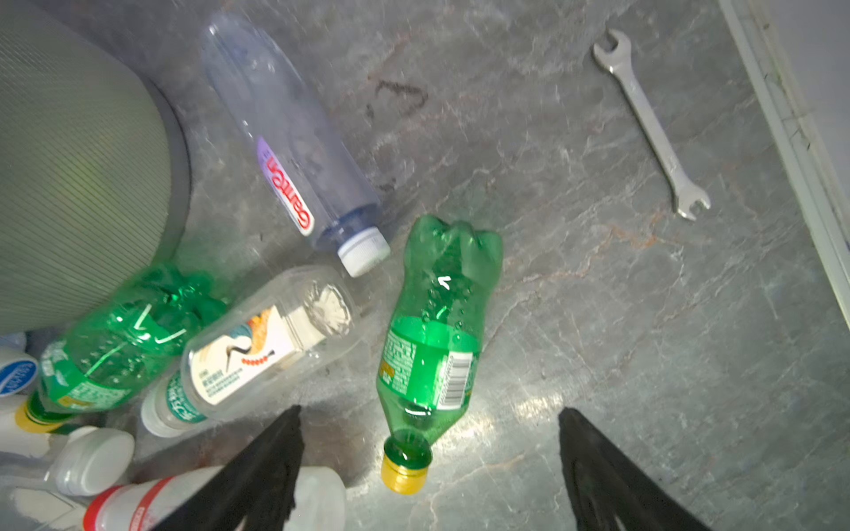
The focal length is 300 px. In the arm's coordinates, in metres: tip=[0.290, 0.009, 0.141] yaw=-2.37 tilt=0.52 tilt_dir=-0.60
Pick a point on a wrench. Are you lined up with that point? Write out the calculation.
Wrench: pixel (650, 123)
Spot straight below the gripper: (451, 361)
Offset right in the image ≈ 0.138 m
Offset up in the image ≈ 0.146 m
Image right, in the arm's axes = (cos(yaw), sin(yaw)) = (cos(-2.37), sin(-2.37)) = (-0.717, -0.697)
Image up, in the arm's axes = (-sin(yaw), cos(yaw)) = (0.697, -0.717)
Move = offset right × image right + offset up × image up = 0.138 × (-0.717, -0.697) + 0.146 × (0.697, -0.717) = (0.003, -0.201) m
Goal = tip + move = (0.290, 0.009) + (0.003, -0.201) = (0.293, -0.192) m
Distance to move = √(0.003² + (-0.201)²) = 0.201 m
Lined up (within 0.02 m)? 0.201 ≥ 0.02, so no
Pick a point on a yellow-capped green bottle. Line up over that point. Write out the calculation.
Yellow-capped green bottle: pixel (435, 339)
Spot straight below the gripper: (451, 361)
Offset right in the image ≈ -0.009 m
Offset up in the image ≈ 0.011 m
Image right, in the arm's axes = (cos(yaw), sin(yaw)) = (cos(-2.37), sin(-2.37)) = (-0.717, -0.697)
Image up, in the arm's axes = (-sin(yaw), cos(yaw)) = (0.697, -0.717)
Move = offset right × image right + offset up × image up = -0.009 × (-0.717, -0.697) + 0.011 × (0.697, -0.717) = (0.014, -0.002) m
Goal = tip + move = (0.290, 0.009) + (0.014, -0.002) = (0.304, 0.007) m
Distance to move = √(0.014² + (-0.002)²) = 0.014 m
Lined up to begin with (within 0.02 m)? 0.014 < 0.02, so yes
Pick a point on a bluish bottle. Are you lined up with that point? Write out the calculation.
Bluish bottle: pixel (289, 138)
Spot straight below the gripper: (451, 361)
Offset right in the image ≈ -0.103 m
Offset up in the image ≈ 0.124 m
Image right, in the arm's axes = (cos(yaw), sin(yaw)) = (cos(-2.37), sin(-2.37)) = (-0.717, -0.697)
Image up, in the arm's axes = (-sin(yaw), cos(yaw)) = (0.697, -0.717)
Move = offset right × image right + offset up × image up = -0.103 × (-0.717, -0.697) + 0.124 × (0.697, -0.717) = (0.160, -0.017) m
Goal = tip + move = (0.290, 0.009) + (0.160, -0.017) = (0.450, -0.008) m
Distance to move = √(0.160² + (-0.017)²) = 0.161 m
Lined up (within 0.02 m)? 0.161 ≥ 0.02, so no
